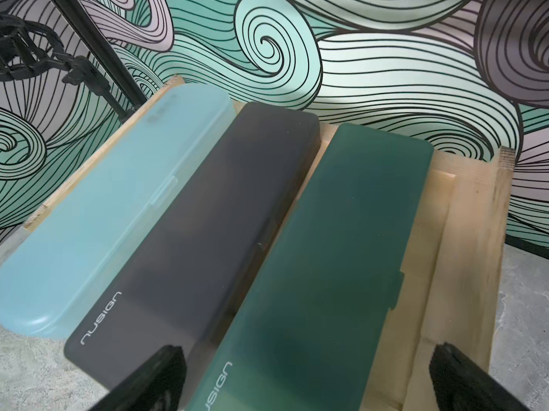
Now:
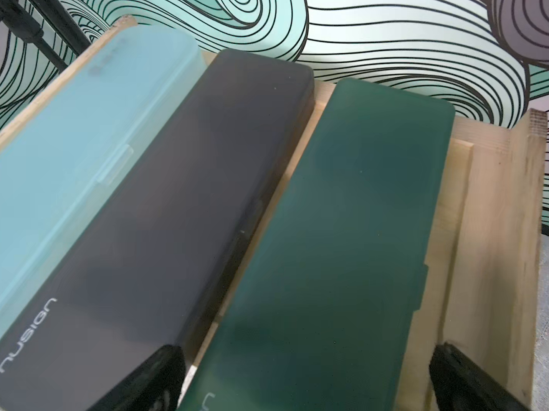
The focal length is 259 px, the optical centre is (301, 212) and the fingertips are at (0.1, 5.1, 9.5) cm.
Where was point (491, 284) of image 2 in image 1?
[462, 292]
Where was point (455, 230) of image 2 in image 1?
[435, 248]
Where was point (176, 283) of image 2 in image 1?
[206, 284]
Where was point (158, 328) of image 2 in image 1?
[192, 318]
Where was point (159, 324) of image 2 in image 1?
[193, 316]
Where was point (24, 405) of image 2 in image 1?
[99, 369]
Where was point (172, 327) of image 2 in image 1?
[201, 318]
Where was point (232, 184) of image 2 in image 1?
[252, 207]
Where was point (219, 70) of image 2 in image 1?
[244, 120]
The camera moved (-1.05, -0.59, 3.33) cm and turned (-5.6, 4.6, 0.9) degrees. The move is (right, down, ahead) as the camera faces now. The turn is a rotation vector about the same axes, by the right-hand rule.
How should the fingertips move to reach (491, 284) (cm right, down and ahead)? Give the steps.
In image 1: (462, 292)
Lens distortion: small
Without the rotation = (462, 292) rotated by (5.6, -4.6, -0.9) degrees = (432, 260)
Shift in x = 432 - 491 = -59 px
Pixels from centre = 432 - 301 = 131 px
Depth = (focal length * move right - pixels from centre * move ahead) / shift = (259 * (-1.05) - 131 * 3.33) / (-59) = (-271.95 - 436.23) / (-59) = -708.18 / (-59) = 12.0 cm
Right of the camera: about 8.8 cm
Down from the camera: about 3.1 cm
Offset = (right, down, depth) - fingertips = (8.8, 3.1, 12.0) - (0.1, 5.1, 9.5) = (8.7, -2.0, 2.5) cm
If I closed now, would that point be between the fingertips? no
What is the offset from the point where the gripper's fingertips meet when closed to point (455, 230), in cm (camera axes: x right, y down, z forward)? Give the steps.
In image 1: (435, 248)
Lens distortion: small
Without the rotation = (435, 248) rotated by (5.6, -4.6, -0.9) degrees = (409, 220)
Shift in x = 409 - 455 = -46 px
Pixels from centre = 409 - 301 = 108 px
Depth = (focal length * move right - pixels from centre * move ahead) / shift = (259 * (-1.05) - 108 * 3.33) / (-46) = (-271.95 - 359.64) / (-46) = -631.59 / (-46) = 13.7 cm
Right of the camera = (x - centre x) * depth / focal length = (455 - 301) * 13.7 / 259 = 8.1 cm
Down from the camera = (y - centre y) * depth / focal length = (230 - 212) * 13.7 / 259 = 1.0 cm
Offset = (right, down, depth) - fingertips = (8.1, 1.0, 13.7) - (0.1, 5.1, 9.5) = (8.0, -4.1, 4.2) cm
If I closed now, would that point be between the fingertips? no
